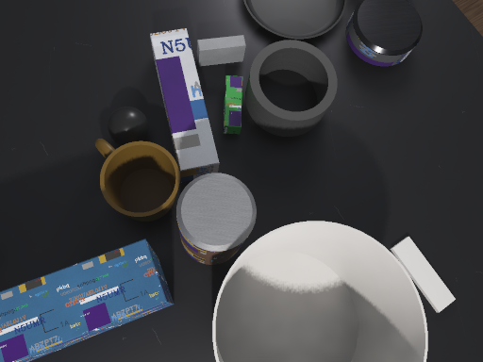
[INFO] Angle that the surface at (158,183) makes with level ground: 0°
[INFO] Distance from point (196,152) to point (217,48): 0.128 metres
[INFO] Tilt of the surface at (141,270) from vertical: 90°
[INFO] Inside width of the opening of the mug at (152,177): 0.067 metres
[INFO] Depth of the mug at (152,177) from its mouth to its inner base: 0.058 metres
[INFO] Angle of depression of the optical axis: 74°
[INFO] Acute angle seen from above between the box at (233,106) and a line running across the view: 88°
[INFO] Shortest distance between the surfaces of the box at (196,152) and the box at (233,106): 0.018 metres
